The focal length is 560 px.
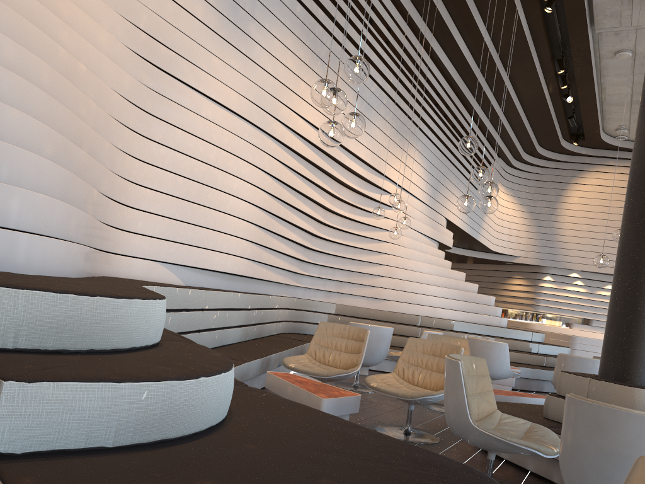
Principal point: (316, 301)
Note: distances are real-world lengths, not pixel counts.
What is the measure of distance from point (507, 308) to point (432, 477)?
16804 mm

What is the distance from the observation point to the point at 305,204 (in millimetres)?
6808

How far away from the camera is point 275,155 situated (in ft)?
18.9

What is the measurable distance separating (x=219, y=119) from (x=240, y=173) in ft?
1.82

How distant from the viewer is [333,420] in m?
2.05

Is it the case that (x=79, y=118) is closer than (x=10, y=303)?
No

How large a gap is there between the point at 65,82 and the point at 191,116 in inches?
61.8

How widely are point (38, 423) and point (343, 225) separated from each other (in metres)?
7.03

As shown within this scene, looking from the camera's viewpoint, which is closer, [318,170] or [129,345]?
[129,345]

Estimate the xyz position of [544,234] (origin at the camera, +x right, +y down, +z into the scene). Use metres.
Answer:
(6.34, -1.87, 15.41)

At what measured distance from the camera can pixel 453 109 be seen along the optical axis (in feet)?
35.0

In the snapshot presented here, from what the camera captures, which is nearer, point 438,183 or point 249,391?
point 249,391

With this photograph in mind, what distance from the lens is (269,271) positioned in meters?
6.58

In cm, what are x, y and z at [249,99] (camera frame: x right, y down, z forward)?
(-62, -189, 517)

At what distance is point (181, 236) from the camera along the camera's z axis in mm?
4635

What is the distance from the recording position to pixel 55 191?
2.66 m

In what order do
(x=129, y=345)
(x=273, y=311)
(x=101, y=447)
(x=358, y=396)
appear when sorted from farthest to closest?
(x=273, y=311), (x=358, y=396), (x=129, y=345), (x=101, y=447)

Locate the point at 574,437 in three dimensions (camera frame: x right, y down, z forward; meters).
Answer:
(1.01, 0.53, 2.16)

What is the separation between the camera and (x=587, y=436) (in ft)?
6.88

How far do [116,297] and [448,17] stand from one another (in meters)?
8.55

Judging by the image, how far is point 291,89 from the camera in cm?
578

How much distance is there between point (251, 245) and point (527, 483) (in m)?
3.43

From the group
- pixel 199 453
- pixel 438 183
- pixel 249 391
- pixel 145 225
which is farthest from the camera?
pixel 438 183
